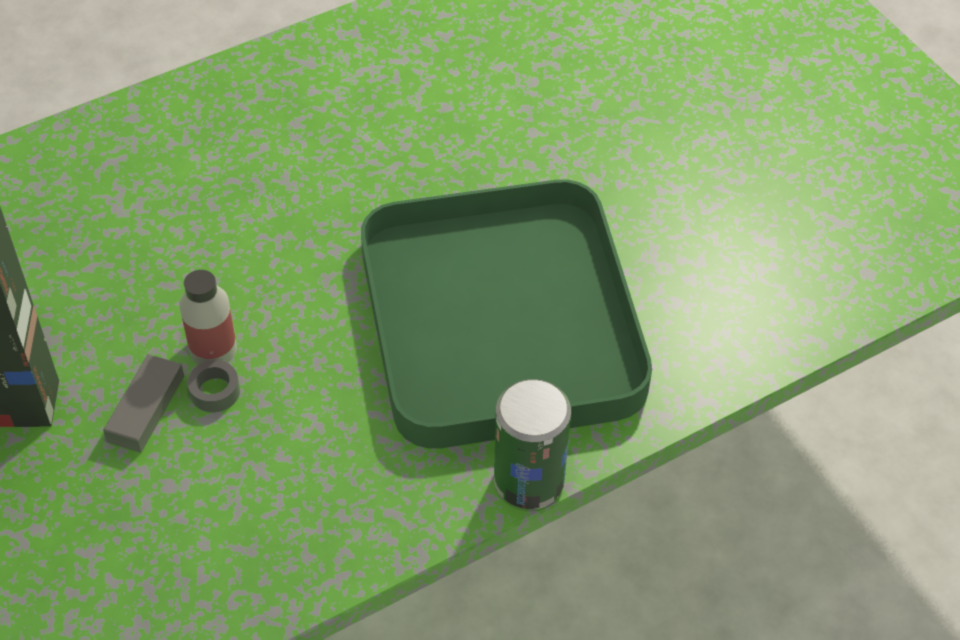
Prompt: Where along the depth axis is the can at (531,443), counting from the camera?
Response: 1.41 m

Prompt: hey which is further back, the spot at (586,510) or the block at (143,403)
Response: The spot at (586,510)

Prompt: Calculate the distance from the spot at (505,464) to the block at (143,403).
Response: 0.36 m

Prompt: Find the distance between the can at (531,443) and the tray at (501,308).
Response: 0.26 m

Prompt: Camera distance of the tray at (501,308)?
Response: 1.64 m

